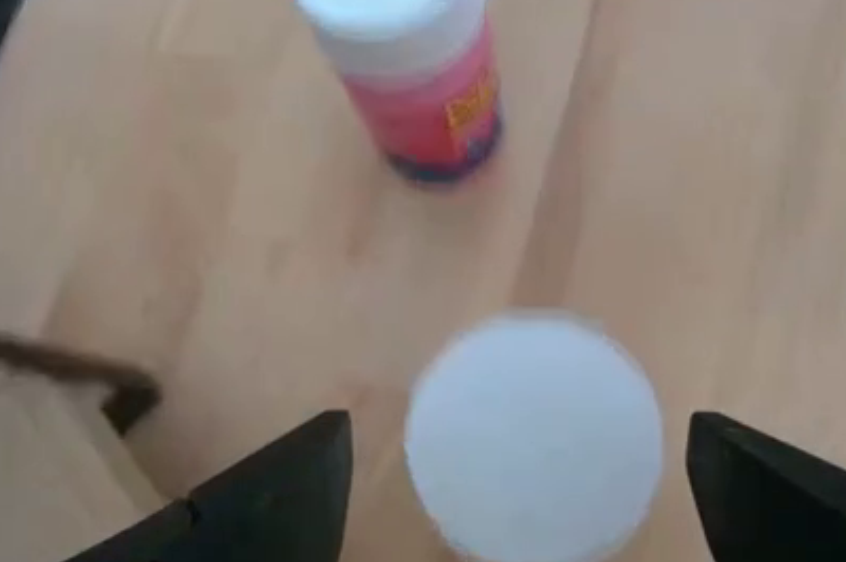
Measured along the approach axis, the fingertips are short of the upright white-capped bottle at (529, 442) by 0.3 inches.
